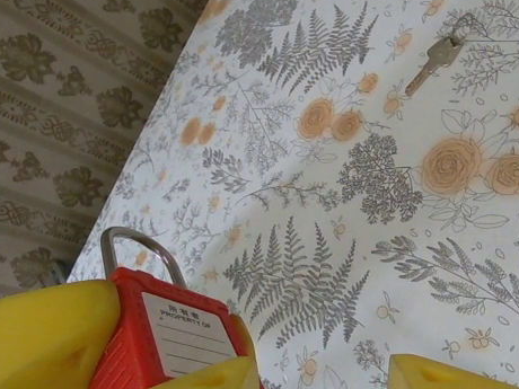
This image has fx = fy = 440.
[request] If a depth image from this camera shows near things brighter, would the loose key near (439, 51) appear brighter than the padlock?
[reply] no
[request] In a left-right flipped copy of this picture, which side would the padlock be on relative to the loose key near (439, 51), left or right?
[reply] right
[request] To avoid crossing, the arm entering from the image's right edge should take which object, the padlock or the loose key near (439, 51)?
[reply] the loose key
[request] If this photo were turned upside down, which would then appear higher in it: the loose key near (439, 51) or the padlock?
[reply] the padlock
[request] Is it true that the padlock is closer to the camera than the loose key near (439, 51)?
[reply] yes
